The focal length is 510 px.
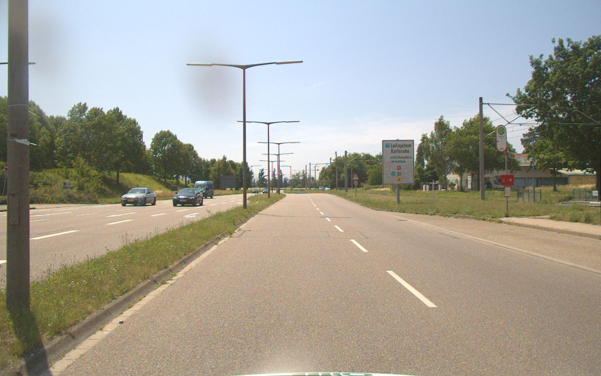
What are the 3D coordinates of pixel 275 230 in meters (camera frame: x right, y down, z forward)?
(-1.11, 1.62, 18.94)

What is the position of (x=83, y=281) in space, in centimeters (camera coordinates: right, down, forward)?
(-311, 129, 708)

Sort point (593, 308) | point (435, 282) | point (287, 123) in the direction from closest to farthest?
point (593, 308)
point (435, 282)
point (287, 123)

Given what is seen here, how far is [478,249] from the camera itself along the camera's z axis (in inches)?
528

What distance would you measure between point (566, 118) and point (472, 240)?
34586 millimetres

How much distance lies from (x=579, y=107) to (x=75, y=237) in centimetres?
4210

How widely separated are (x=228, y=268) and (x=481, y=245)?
822cm

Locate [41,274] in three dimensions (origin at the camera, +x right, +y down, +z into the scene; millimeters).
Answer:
(-4535, 1460, 8692)

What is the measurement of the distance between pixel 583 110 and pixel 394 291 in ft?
144

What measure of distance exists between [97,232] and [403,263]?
417 inches

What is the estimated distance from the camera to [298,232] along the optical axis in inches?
699

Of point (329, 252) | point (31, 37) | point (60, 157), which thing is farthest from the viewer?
point (60, 157)

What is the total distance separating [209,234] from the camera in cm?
1422

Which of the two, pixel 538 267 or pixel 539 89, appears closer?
pixel 538 267

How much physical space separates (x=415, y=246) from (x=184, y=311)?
29.4 ft

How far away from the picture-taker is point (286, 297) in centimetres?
713

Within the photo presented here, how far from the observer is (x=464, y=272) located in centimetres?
961

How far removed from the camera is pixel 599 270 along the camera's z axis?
32.7 feet

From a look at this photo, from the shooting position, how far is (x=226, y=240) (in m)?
14.9

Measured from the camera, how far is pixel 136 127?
252ft

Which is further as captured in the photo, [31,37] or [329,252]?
[329,252]

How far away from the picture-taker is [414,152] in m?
38.1

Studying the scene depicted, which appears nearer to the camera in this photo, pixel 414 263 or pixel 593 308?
pixel 593 308
